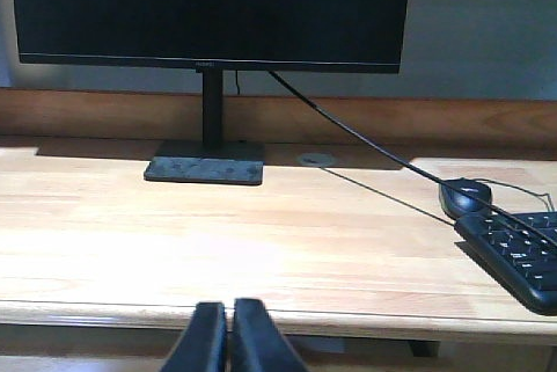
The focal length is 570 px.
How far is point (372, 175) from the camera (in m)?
0.862
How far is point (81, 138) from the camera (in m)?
1.003
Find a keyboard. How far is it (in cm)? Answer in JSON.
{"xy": [541, 252], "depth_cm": 58.7}
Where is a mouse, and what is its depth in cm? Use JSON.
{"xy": [461, 199], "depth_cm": 72.8}
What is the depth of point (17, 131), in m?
1.009
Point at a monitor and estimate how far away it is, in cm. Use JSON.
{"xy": [205, 2], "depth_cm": 79.2}
